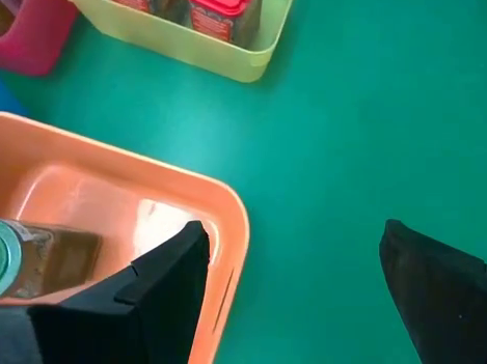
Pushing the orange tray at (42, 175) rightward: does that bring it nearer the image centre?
Yes
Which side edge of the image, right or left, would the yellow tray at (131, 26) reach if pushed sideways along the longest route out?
Right
